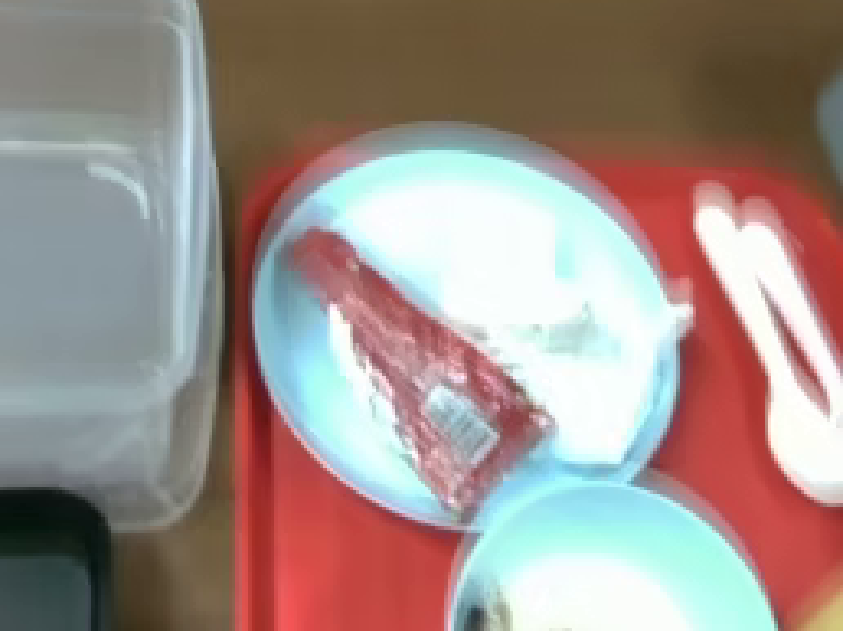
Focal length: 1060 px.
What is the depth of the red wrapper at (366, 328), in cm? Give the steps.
Real span ≈ 13.1 cm
Edge pixels: (289, 251), (508, 471)
Span in pixels = sqrt((508 - 289)^2 + (471 - 251)^2) = 310 px
Depth = focal length * real span / span in pixels = 1060 * 13.1 / 310 = 44.8 cm
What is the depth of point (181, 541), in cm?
40.0
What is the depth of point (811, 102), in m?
0.609
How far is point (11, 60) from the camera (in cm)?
44.3
